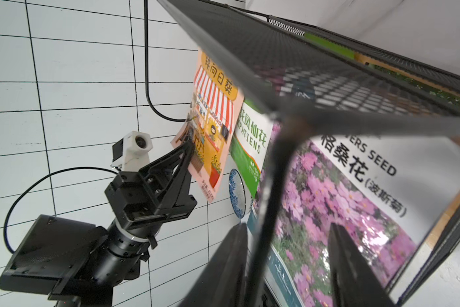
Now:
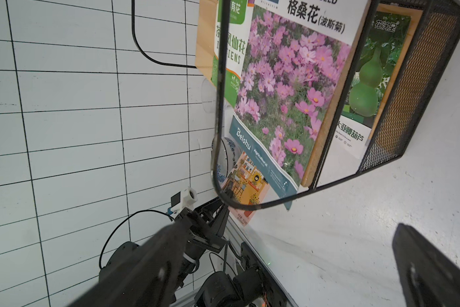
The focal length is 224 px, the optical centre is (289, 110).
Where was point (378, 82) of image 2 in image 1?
hidden
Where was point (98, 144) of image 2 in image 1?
hidden
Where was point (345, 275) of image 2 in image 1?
out of view
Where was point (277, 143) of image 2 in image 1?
[303, 282]
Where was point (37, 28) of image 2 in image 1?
[60, 67]
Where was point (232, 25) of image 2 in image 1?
[249, 107]
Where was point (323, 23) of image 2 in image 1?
[373, 189]
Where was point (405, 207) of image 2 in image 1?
out of view
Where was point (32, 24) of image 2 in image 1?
[55, 64]
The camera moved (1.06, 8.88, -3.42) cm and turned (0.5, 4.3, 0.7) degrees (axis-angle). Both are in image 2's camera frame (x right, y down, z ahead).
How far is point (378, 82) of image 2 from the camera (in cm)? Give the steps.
Same point in image 1: hidden, so can't triangulate
Depth: about 19.7 cm
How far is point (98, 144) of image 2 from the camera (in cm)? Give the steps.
Same point in image 1: hidden, so can't triangulate
Depth: about 57.8 cm
